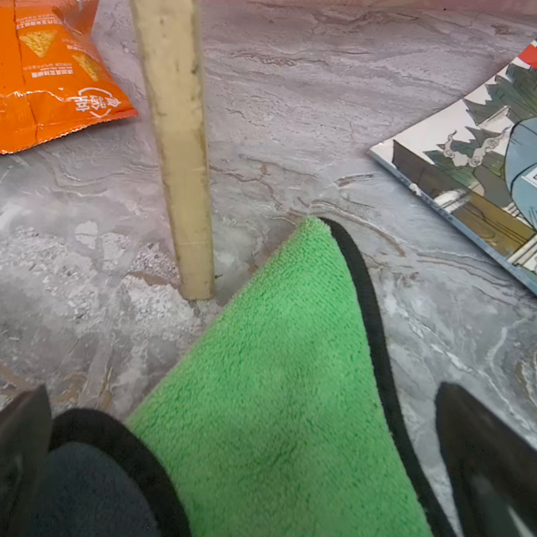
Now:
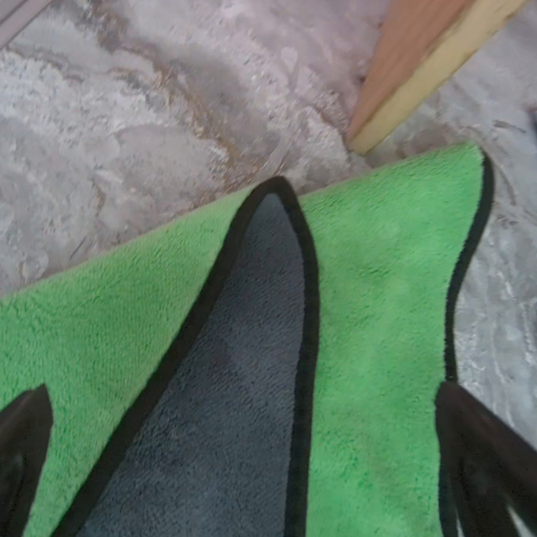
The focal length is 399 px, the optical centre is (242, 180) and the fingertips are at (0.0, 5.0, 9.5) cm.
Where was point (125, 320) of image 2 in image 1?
out of view
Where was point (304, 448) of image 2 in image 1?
out of view
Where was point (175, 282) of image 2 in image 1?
out of view
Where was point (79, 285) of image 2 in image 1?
out of view
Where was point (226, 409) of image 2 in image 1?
out of view
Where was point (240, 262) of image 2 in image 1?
out of view
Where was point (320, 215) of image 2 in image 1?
[168, 422]
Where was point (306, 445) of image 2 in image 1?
out of view
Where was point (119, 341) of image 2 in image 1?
out of view
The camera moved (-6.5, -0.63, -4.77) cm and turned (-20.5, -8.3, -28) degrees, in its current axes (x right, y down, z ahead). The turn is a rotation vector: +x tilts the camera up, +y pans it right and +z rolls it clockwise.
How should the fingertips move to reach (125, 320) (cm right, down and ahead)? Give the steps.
Same point in image 1: out of view, so can't triangulate
Depth ≈ 15.7 cm
Right of the camera ≈ -4.6 cm
Down from the camera ≈ 5.2 cm
Offset = (right, down, depth) - fingertips = (-4.6, 5.2, 15.7) - (0.0, 5.0, 9.5) = (-4.6, 0.2, 6.2) cm
Would the fingertips close on that exact spot? no
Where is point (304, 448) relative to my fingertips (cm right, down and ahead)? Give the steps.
Same point in image 1: out of view, so can't triangulate
Depth ≈ 16.8 cm
Right of the camera ≈ 2.6 cm
Down from the camera ≈ 10.6 cm
Offset = (right, down, depth) - fingertips = (2.6, 10.6, 16.8) - (0.0, 5.0, 9.5) = (2.6, 5.6, 7.3) cm
Would the fingertips close on that exact spot? no
